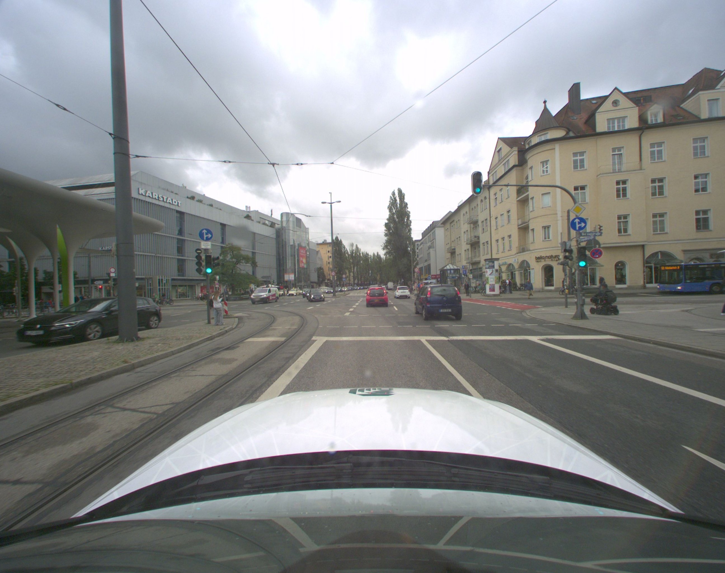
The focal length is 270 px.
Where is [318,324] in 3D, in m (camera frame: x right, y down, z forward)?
(-2.00, 1.59, 10.98)

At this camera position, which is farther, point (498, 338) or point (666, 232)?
point (666, 232)

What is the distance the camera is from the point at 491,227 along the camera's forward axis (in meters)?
45.6

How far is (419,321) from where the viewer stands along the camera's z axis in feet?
39.4

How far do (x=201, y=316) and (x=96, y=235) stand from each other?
943cm

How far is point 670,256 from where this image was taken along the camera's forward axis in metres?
29.3

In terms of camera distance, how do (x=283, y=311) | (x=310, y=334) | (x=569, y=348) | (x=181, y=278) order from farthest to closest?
(x=181, y=278) > (x=283, y=311) > (x=310, y=334) > (x=569, y=348)

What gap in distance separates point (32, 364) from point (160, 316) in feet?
22.8

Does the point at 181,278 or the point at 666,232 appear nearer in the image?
the point at 666,232

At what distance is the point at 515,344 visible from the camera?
6.96 m

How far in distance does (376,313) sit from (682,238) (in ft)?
118

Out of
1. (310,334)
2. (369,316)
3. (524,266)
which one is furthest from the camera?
(524,266)

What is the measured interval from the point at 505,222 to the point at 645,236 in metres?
16.0

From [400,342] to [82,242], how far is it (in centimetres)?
2267

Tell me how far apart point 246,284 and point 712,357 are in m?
46.5

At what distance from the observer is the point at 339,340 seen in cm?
771

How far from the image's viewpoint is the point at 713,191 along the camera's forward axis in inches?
1111

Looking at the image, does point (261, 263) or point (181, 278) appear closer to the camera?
point (181, 278)

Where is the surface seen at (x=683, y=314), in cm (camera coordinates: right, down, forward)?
(1281, 118, 1099)

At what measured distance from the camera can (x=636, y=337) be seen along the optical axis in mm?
7534

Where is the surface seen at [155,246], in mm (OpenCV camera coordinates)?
(-38155, -6924, 48909)

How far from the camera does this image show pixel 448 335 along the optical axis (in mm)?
8455

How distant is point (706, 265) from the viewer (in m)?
24.0
